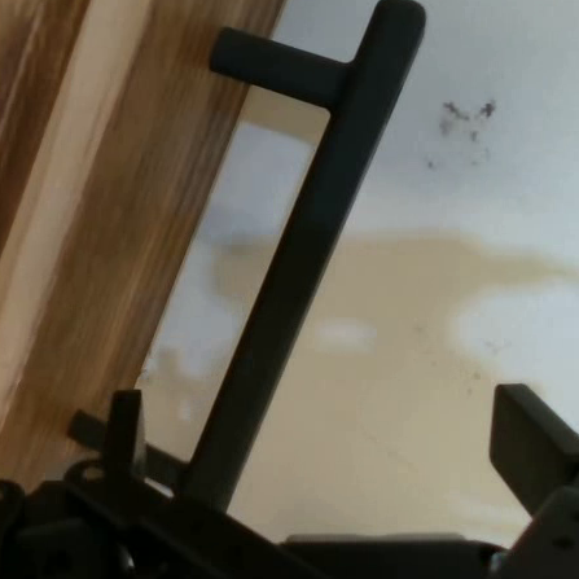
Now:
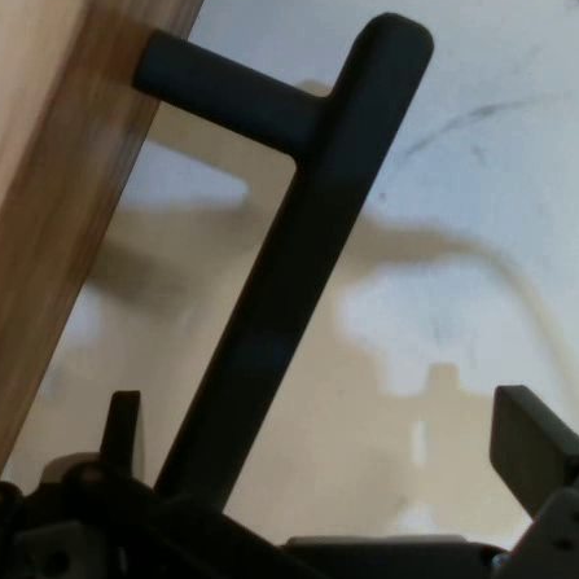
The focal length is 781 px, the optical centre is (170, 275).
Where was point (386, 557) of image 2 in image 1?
on the gripper
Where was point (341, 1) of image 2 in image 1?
out of view
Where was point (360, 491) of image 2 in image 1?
out of view
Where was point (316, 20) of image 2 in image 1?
out of view
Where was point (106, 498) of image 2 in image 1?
on the gripper
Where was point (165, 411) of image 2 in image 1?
out of view
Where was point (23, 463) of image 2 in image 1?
out of view
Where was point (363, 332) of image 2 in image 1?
out of view
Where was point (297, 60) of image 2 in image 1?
out of view
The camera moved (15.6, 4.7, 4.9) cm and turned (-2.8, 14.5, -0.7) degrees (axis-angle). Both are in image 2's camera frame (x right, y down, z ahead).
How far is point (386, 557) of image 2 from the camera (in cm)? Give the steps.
Match in image 1: it moves with the camera, so can't triangulate
Depth by eye ≈ 10.8 cm
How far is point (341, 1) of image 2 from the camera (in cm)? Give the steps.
Match in image 1: out of view, so can't triangulate
Depth by eye ≈ 22.6 cm
